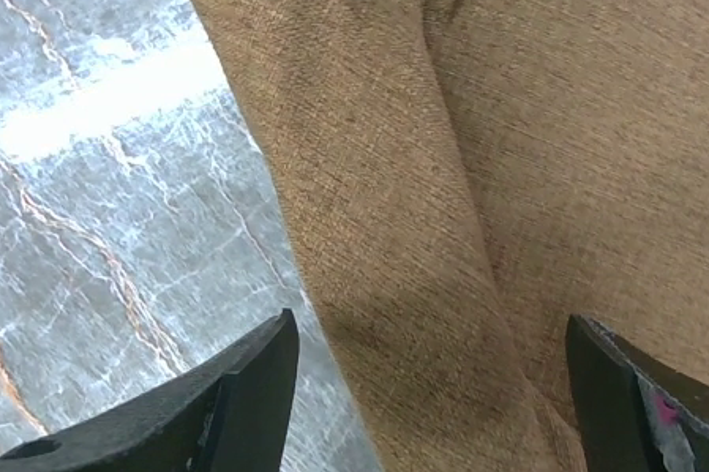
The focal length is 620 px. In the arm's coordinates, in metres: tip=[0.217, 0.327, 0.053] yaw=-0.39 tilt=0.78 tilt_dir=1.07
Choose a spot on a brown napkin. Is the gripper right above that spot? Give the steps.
Brown napkin: at (608, 111)
Spot straight below the gripper: (427, 323)
Offset right in the image ≈ 0.059 m
Offset up in the image ≈ 0.058 m
Image right, in the arm's axes = (cos(yaw), sin(yaw)) = (cos(-0.39), sin(-0.39)) = (0.925, -0.380)
Image up, in the arm's axes = (-sin(yaw), cos(yaw)) = (0.380, 0.925)
Move = offset right · image right + offset up · image up = 0.059 · (0.925, -0.380) + 0.058 · (0.380, 0.925) = (0.077, 0.031) m
New position = tip + move = (0.217, 0.327) + (0.077, 0.031) = (0.294, 0.358) m
Distance to move = √(0.077² + 0.031²) = 0.083 m
Lined up (within 0.02 m)? 0.083 ≥ 0.02, so no
